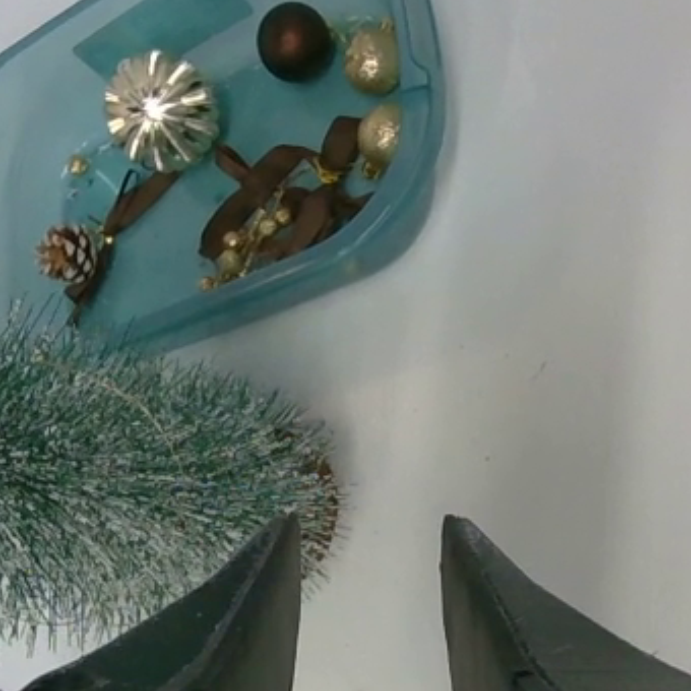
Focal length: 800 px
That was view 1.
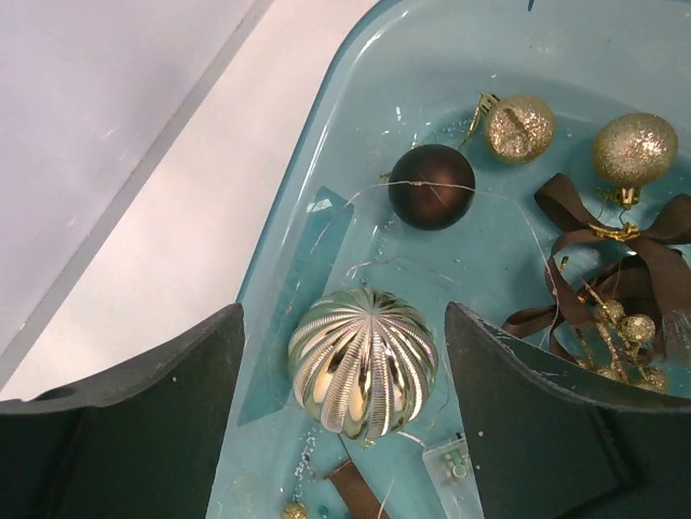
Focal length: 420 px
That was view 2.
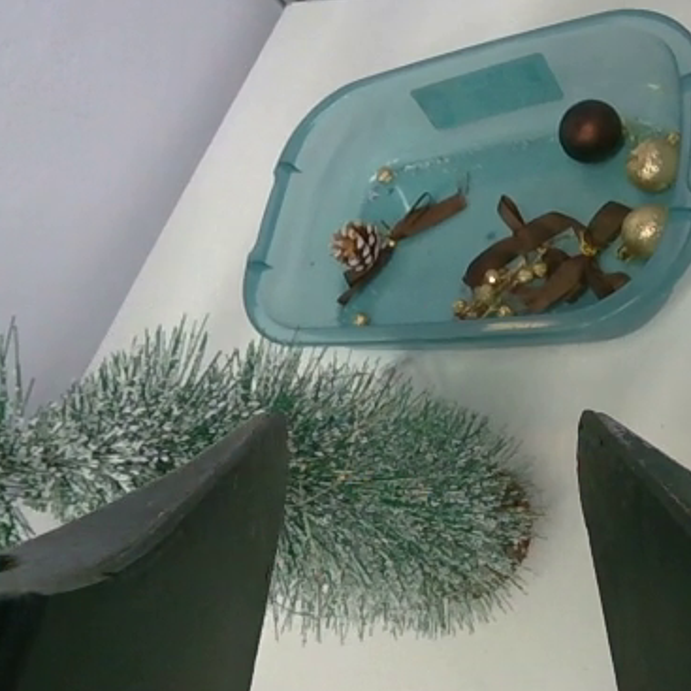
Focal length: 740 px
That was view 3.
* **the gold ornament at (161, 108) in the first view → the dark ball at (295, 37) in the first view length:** 10 cm.
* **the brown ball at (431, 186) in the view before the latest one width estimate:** 5 cm.
